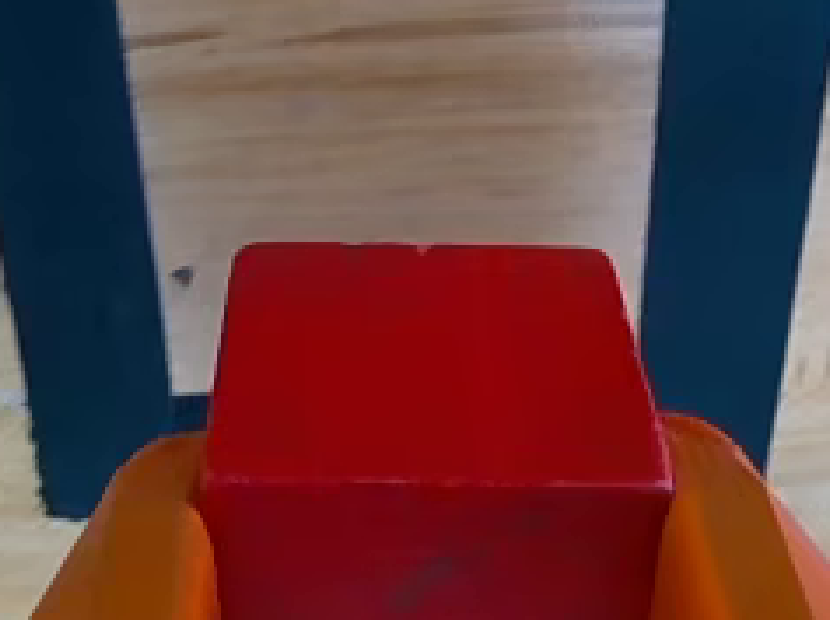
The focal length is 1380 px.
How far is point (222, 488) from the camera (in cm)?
11.5
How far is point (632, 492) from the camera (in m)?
0.114
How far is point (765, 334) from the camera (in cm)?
18.0
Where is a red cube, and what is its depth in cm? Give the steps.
Pixel: (436, 485)
Opposite edges: (204, 514), (663, 521)
Size in pixels = sqrt((663 - 204)^2 + (521 - 514)^2) = 459 px
True size: about 3.9 cm
Distance from the camera = focal length * true size / size in pixels = 1380 * 3.9 / 459 = 11.7 cm
